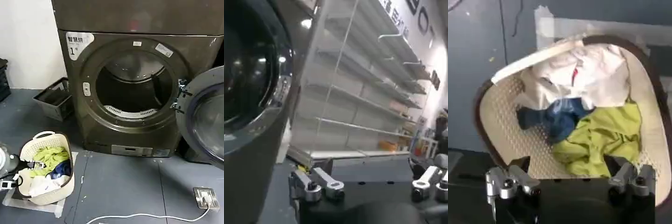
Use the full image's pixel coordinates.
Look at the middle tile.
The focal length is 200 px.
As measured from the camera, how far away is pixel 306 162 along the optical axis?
1866mm

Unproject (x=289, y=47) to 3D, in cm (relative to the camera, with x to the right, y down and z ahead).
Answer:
(-18.0, -25.3, 81.5)

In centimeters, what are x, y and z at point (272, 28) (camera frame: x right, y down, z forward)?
(-22.9, -30.3, 76.2)

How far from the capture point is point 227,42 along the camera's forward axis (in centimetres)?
74.1

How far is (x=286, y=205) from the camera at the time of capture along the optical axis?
1.147m

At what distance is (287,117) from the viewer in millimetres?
964

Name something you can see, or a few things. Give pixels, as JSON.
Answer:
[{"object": "dark round glass window", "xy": [234, 79]}]

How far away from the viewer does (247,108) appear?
0.811 m

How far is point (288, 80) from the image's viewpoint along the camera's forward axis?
2.769 ft

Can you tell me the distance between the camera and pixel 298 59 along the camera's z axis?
885mm

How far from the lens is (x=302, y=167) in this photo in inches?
73.88
